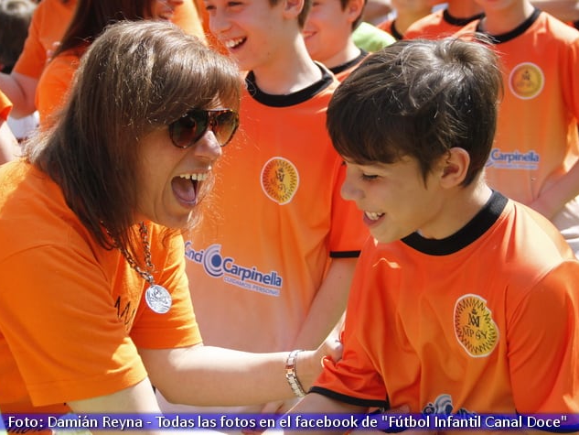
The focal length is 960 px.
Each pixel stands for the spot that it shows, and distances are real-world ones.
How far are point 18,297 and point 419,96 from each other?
0.96 meters

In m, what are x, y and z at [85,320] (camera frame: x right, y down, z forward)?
(-0.43, 0.22, 2.05)

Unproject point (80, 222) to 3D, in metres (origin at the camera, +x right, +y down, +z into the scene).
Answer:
(-0.46, 0.01, 2.14)

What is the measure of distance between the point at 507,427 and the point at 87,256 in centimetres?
97

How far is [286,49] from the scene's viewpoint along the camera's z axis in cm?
314

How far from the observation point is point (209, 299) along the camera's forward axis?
3117 mm

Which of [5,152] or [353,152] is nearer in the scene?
[353,152]

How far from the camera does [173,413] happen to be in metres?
2.83

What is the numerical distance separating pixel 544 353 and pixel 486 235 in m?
0.29

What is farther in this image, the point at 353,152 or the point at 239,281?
the point at 239,281

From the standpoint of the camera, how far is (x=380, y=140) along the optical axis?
6.98 ft

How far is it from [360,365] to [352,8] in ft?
6.61

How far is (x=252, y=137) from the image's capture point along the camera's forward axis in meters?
3.07

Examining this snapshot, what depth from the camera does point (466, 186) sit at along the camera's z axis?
7.20ft

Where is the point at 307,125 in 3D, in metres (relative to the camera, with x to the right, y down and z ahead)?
(0.06, -0.29, 3.00)

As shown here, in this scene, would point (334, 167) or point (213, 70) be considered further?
point (334, 167)

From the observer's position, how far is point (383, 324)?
2.22m

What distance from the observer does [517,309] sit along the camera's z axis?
6.54 feet

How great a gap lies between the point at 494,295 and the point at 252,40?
4.69ft

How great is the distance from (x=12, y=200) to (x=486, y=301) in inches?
40.8

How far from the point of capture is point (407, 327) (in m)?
2.18
